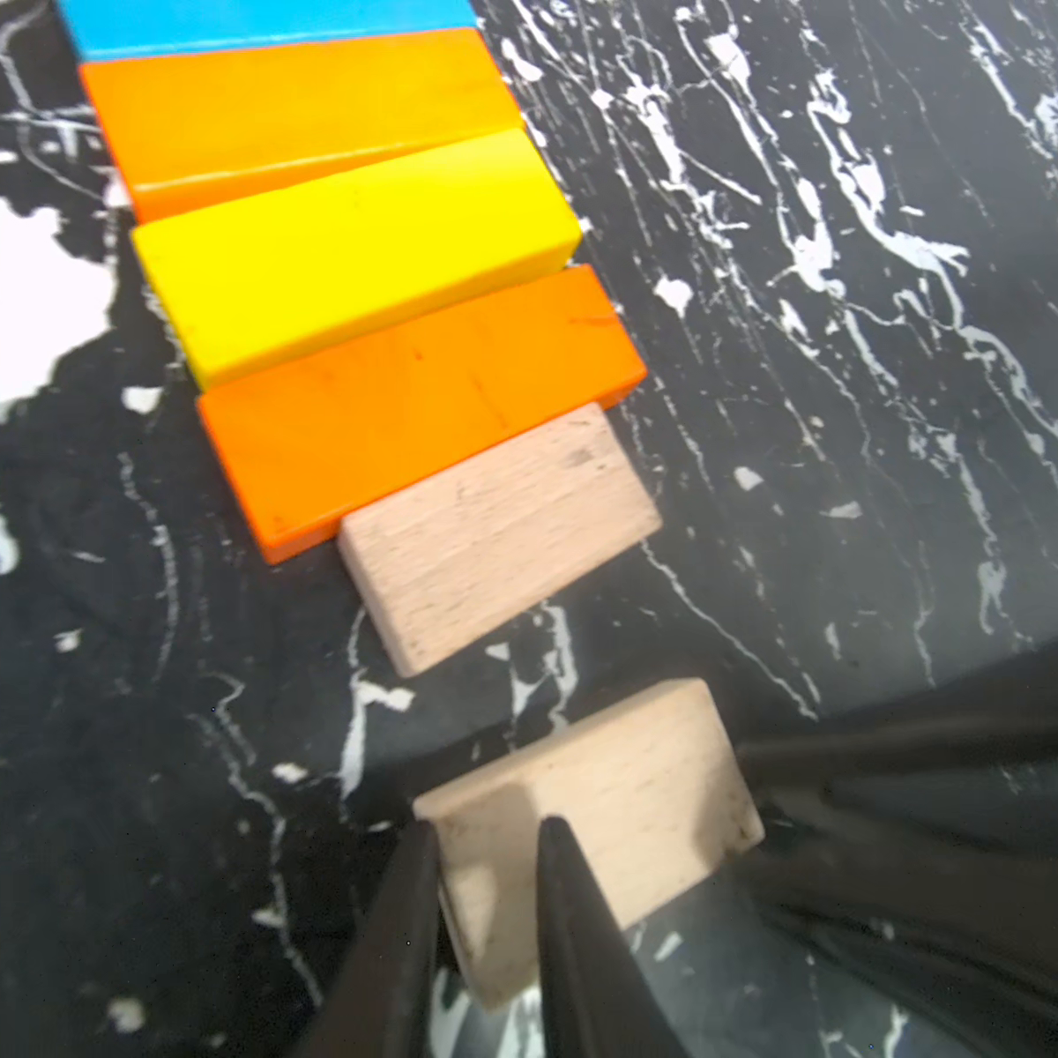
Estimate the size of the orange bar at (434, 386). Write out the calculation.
Actual size ≈ 8.7 cm
Endpoints: (232, 482), (610, 303)
Size in pixels = √((610 - 232)² + (482 - 303)²) = 418 px
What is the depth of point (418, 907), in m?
0.074
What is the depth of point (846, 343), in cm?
17.7
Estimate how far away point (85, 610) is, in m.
0.101
